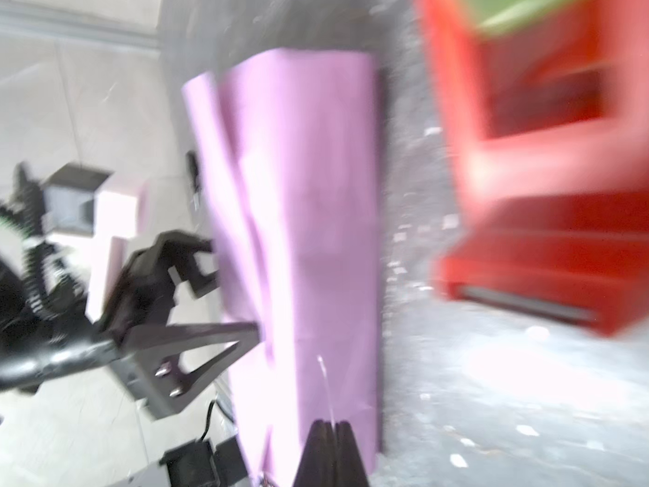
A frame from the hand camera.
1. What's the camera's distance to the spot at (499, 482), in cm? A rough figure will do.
16 centimetres.
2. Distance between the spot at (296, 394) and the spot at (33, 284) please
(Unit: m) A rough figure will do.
0.18 metres.
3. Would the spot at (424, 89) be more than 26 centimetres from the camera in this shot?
No.
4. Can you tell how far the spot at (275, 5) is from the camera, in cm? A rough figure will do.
28 centimetres.
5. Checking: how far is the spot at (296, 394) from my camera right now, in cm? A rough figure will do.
18 centimetres.
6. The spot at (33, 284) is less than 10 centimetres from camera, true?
No.
